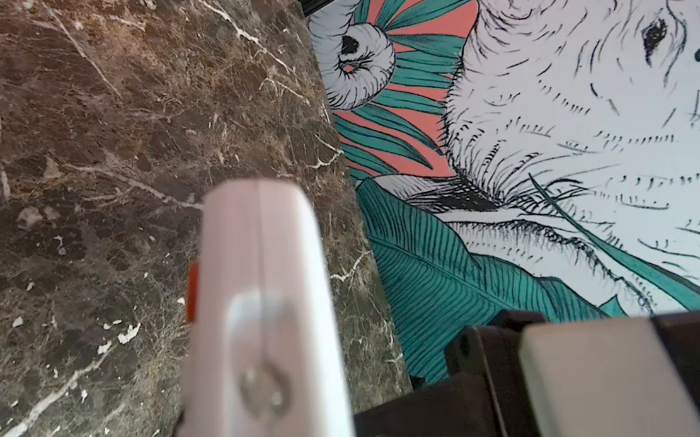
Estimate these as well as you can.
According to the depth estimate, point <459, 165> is 81.6 centimeters from the camera.
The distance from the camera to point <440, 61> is 81.6 centimeters.
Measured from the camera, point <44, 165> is 24.4 centimeters away.
